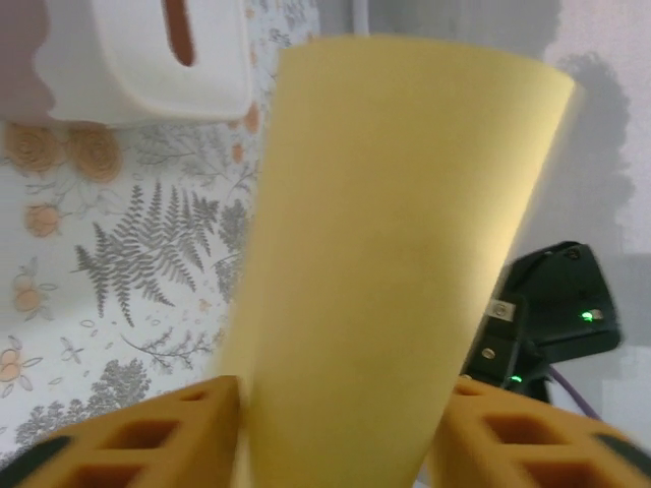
Identify whichever of the point at 324,337 and the point at 168,229 lies farther from the camera. Reply in plain English.

That's the point at 168,229.

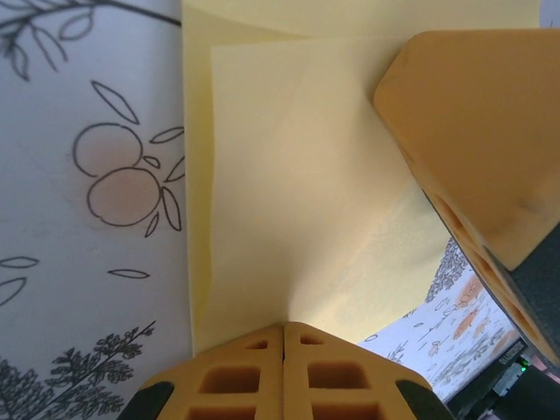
Identify whichever of the point at 529,14 and the point at 8,42 lies farther from the camera. Reply in plain English.

That's the point at 529,14.

